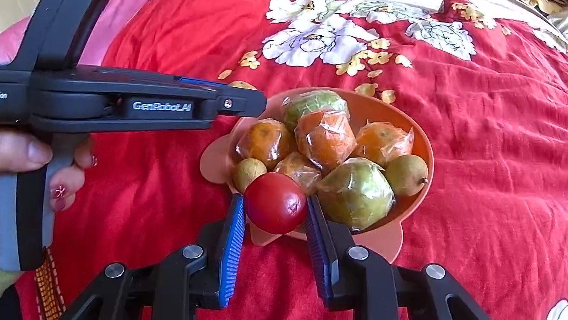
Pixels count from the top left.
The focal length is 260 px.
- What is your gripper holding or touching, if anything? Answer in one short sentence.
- My gripper is holding a round red fruit that looks like a tomato.
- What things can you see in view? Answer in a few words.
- Bowl, assorted produce, floral red cloth, handheld gripper, person's hand
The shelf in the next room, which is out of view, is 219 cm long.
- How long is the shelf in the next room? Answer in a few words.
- 219 cm long
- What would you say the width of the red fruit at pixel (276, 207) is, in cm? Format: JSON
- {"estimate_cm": 3.0}
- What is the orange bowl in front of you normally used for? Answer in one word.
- Serving
